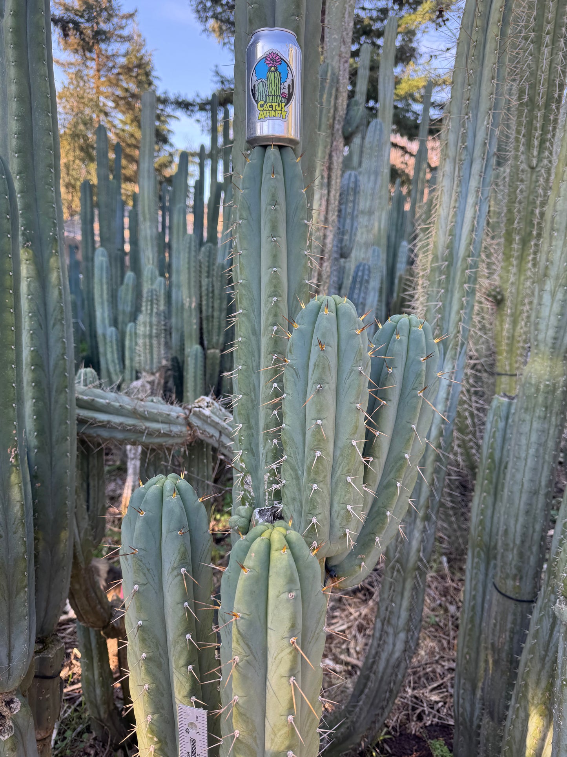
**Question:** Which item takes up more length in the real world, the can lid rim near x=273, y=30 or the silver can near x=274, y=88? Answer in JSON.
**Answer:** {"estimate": "silver can"}

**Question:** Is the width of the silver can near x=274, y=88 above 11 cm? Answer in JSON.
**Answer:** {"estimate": false}

